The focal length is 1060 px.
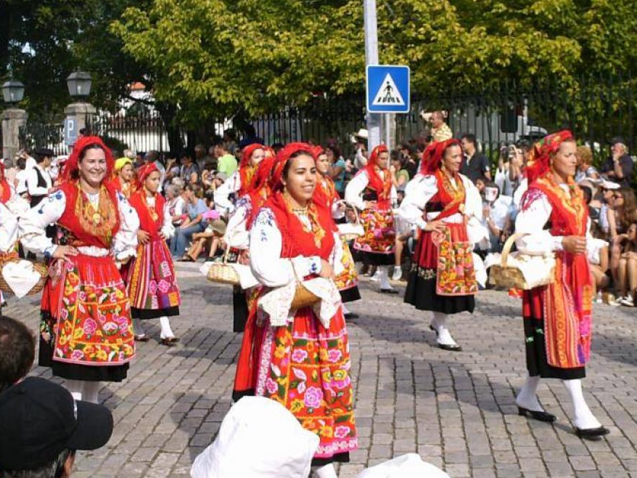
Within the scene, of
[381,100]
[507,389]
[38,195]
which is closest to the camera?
[507,389]

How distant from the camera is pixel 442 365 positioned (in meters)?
9.07

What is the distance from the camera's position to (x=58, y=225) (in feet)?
23.6

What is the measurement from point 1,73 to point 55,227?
109 ft

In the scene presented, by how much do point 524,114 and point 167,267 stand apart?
24.5 feet

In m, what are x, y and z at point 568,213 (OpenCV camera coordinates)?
(1.63, -0.16, 6.79)

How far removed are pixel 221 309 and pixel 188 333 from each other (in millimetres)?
1786

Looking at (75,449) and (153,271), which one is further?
(153,271)

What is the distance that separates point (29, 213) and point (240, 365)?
220 centimetres

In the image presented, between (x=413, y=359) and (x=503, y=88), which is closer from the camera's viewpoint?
(x=413, y=359)

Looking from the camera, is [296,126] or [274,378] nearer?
[274,378]

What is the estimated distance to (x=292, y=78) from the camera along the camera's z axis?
2141 cm

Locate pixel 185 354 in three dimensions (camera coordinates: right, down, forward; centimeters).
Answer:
(-125, 109, 1004)

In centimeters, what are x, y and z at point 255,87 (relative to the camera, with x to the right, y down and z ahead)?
(-132, -319, 2228)

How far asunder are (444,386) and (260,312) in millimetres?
2930

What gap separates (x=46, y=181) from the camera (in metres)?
20.2

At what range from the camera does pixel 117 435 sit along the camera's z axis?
279 inches

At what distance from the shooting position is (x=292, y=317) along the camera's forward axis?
5627 mm

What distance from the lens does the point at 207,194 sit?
19234 millimetres

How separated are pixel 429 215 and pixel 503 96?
6.53m

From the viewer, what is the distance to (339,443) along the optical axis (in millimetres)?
5579

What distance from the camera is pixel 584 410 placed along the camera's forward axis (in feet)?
21.9

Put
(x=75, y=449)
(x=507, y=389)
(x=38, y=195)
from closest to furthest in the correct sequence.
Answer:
1. (x=75, y=449)
2. (x=507, y=389)
3. (x=38, y=195)
